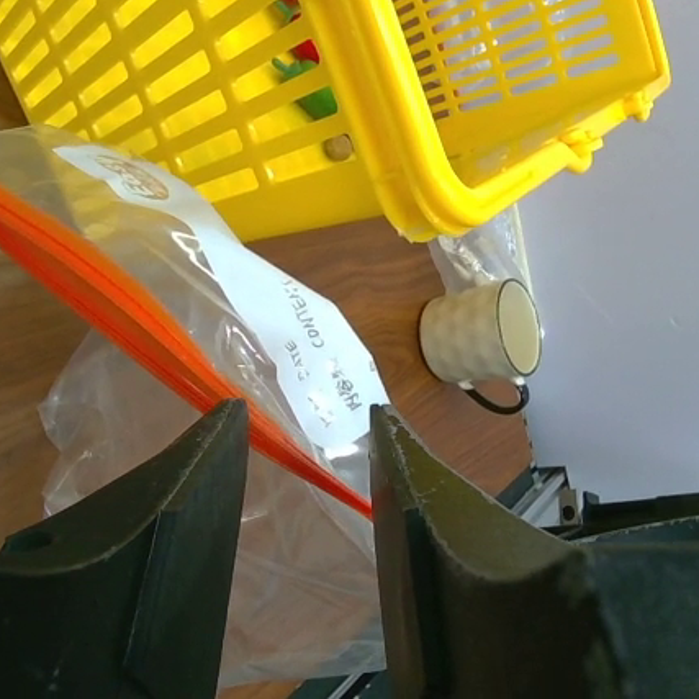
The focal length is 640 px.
Prompt: How far must the arm move sideways so the gripper is aligned with the zipper at <105, 282>?
Options: 0.054 meters right | 0.054 meters left
Response: 0.054 meters left

Prompt: How far ahead along the tool axis is the zipper at <105, 282> from the TCP?
Options: 0.059 meters | 0.093 meters | 0.037 meters
Response: 0.037 meters

